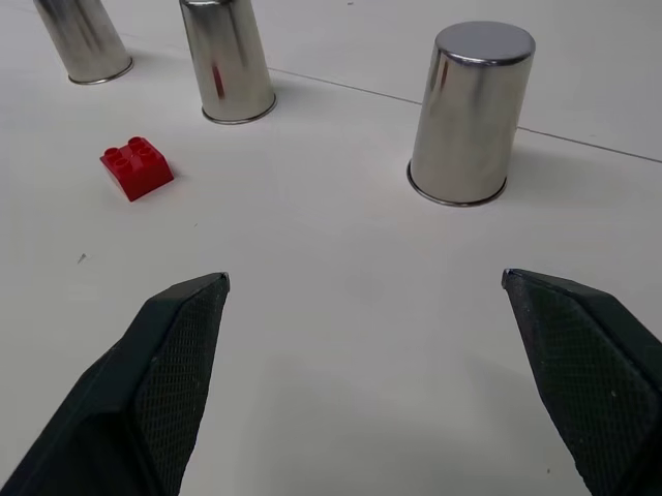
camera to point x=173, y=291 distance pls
About 0.084m

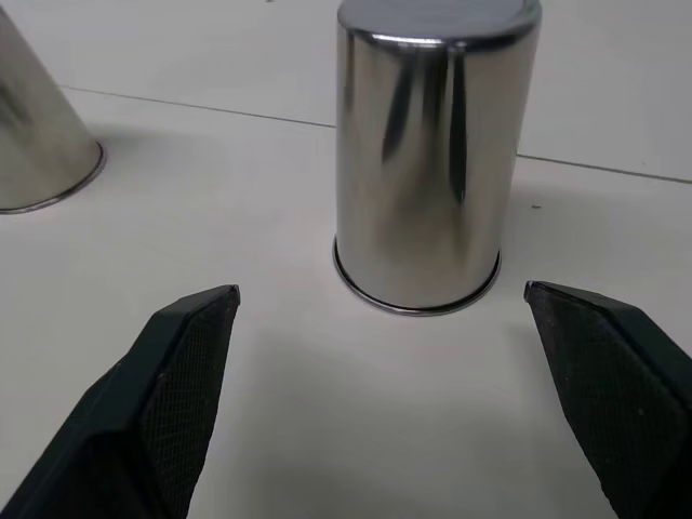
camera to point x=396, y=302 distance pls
About 0.145m

